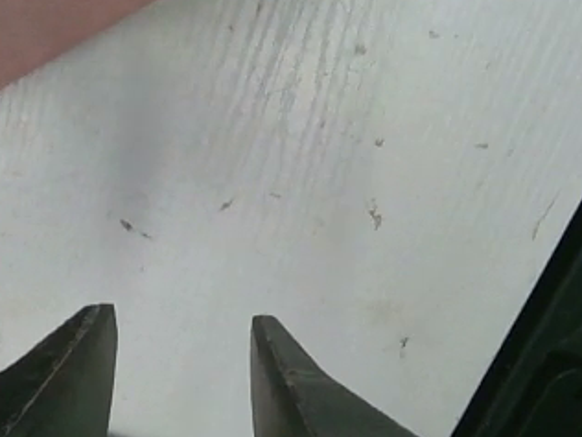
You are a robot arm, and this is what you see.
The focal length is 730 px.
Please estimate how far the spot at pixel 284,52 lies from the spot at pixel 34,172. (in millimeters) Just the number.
81
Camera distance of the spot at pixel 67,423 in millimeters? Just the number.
102
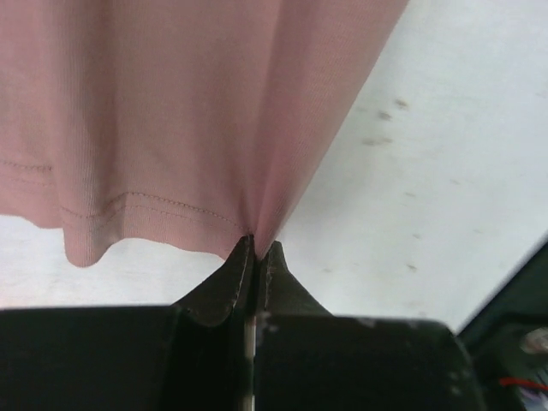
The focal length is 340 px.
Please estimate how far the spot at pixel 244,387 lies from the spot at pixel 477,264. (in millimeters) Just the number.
169
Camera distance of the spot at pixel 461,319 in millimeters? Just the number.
228
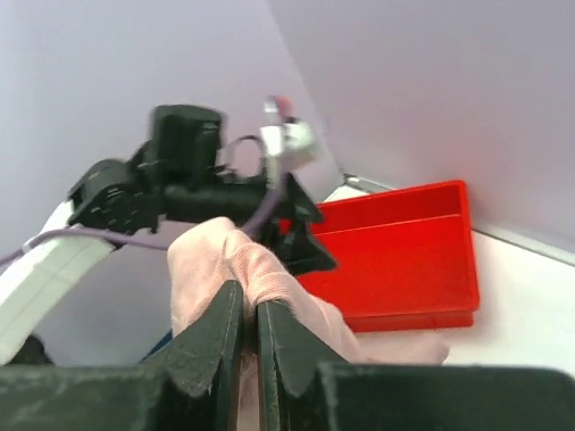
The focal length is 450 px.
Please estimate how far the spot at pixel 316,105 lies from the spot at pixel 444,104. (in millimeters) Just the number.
343
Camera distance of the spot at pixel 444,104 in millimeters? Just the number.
756
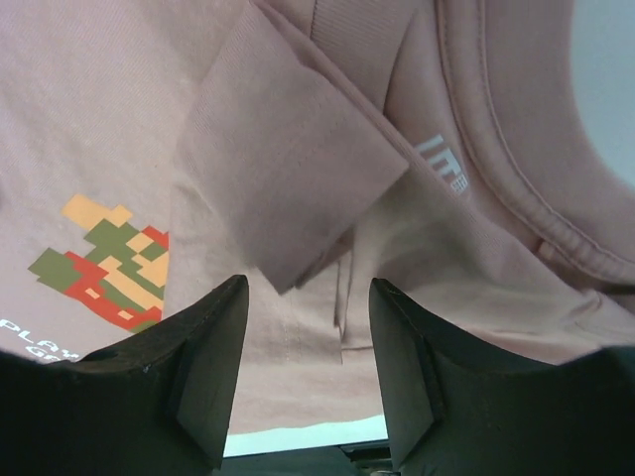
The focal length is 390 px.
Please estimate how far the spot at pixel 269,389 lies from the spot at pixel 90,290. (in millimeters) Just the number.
122
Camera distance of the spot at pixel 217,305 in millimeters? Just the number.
107
